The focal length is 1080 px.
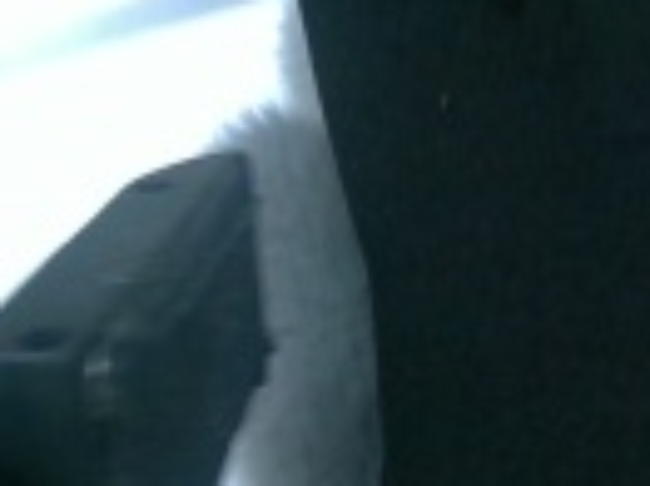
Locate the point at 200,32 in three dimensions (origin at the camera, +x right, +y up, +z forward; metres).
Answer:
(-0.022, 0.039, 0.210)

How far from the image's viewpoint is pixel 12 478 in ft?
0.252

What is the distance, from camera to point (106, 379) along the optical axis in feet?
0.247

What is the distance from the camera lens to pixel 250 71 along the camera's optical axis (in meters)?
0.207

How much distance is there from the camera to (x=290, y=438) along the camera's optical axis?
0.618 feet

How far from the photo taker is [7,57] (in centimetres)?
21.0

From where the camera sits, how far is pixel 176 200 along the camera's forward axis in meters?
0.099

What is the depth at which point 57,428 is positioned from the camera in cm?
7.5

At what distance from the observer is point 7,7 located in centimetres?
21.3

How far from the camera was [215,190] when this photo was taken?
101 millimetres
